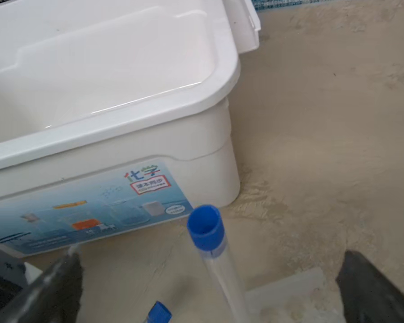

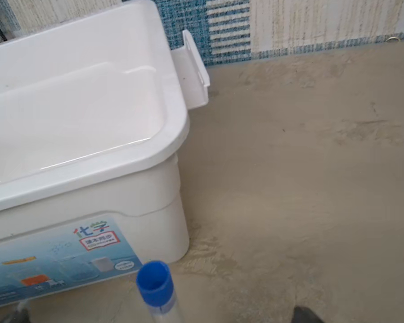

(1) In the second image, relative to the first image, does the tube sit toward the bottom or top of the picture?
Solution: Bottom.
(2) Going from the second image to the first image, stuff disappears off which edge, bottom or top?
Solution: Top.
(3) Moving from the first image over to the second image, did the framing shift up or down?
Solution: Up.
